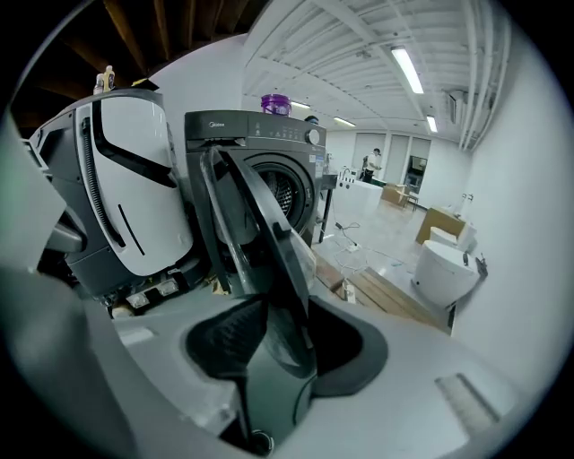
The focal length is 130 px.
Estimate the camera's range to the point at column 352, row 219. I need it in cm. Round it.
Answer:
246cm, roughly.
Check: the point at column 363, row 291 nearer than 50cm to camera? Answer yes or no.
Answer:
No.
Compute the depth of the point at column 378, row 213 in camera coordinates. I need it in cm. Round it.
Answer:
278cm or so.
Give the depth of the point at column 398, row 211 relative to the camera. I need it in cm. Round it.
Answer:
309cm from the camera.
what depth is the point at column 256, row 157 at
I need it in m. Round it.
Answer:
About 0.44m.
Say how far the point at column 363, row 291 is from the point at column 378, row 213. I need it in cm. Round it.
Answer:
My estimate is 258cm.
